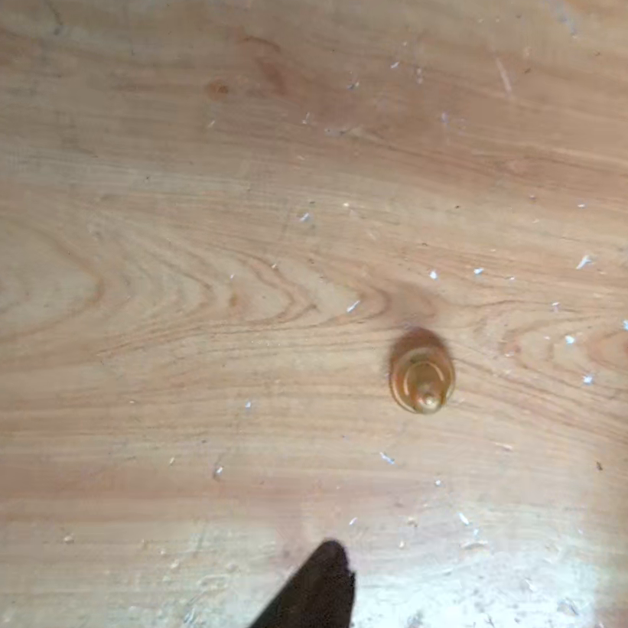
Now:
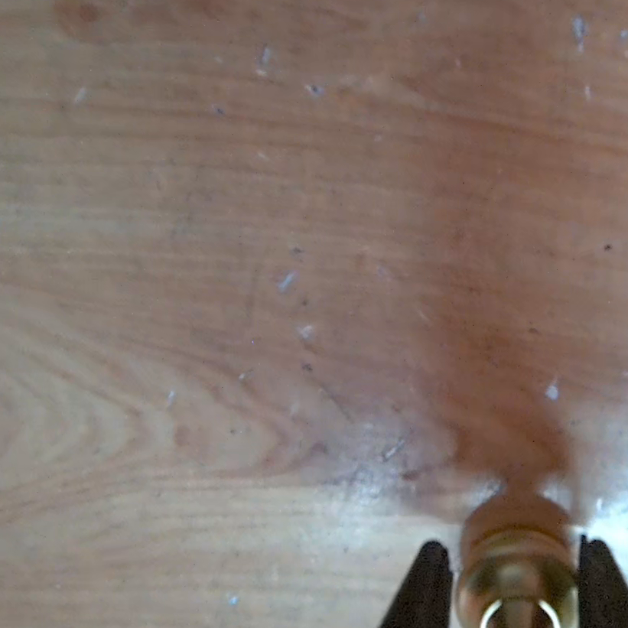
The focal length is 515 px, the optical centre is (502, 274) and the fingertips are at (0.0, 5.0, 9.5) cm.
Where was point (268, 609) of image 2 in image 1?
[269, 409]
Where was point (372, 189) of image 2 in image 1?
[351, 176]
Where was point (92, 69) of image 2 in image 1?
[220, 113]
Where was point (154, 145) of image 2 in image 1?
[245, 149]
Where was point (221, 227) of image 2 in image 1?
[275, 189]
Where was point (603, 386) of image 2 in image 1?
[457, 272]
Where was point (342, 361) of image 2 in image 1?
[329, 258]
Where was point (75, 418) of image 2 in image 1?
[170, 290]
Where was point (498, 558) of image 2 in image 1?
[406, 354]
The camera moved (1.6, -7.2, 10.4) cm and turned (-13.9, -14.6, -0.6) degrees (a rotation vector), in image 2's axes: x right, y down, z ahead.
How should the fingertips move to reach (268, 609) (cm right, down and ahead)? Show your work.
Same point in image 1: (269, 409)
Lens distortion: small
Corrected for the turn = (269, 409) rotated by (13.9, 14.6, 0.6) degrees = (418, 274)
Parallax in y = 274 - 609 = -335 px
Pixels from centre = 274 - 274 = 0 px
Depth = (focal length · move down - pixels from centre · move ahead) / parallax = (515 · (-7.2) - 0 · 10.4) / (-335) = (-3708 - 0) / (-335) = -3708 / (-335) = 11.1 cm
Right of the camera ≈ -5.1 cm
Down from the camera ≈ 6.8 cm
Offset = (right, down, depth) - fingertips = (-5.1, 6.8, 11.1) - (0.0, 5.0, 9.5) = (-5.1, 1.8, 1.6) cm
Would closing now pinch that exact spot? no
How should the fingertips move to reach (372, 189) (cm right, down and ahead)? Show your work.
Same point in image 1: (351, 176)
Lens distortion: small
Corrected for the turn = (351, 176) rotated by (13.9, 14.6, 0.6) degrees = (482, 43)
Parallax in y = 43 - 189 = -146 px
Pixels from centre = 43 - 274 = -231 px
Depth = (focal length · move down - pixels from centre · move ahead) / parallax = (515 · (-7.2) - (-231) · 10.4) / (-146) = (-3708 - (-2402.4)) / (-146) = -1305.6 / (-146) = 8.9 cm
Right of the camera = (x - centre x) · depth / focal length = (372 - 502) · 8.9 / 515 = -2.2 cm
Down from the camera = (y - centre y) · depth / focal length = (189 - 274) · 8.9 / 515 = -1.5 cm
Offset = (right, down, depth) - fingertips = (-2.2, -1.5, 8.9) - (0.0, 5.0, 9.5) = (-2.2, -6.5, -0.6) cm
Would closing now pinch that exact spot? no
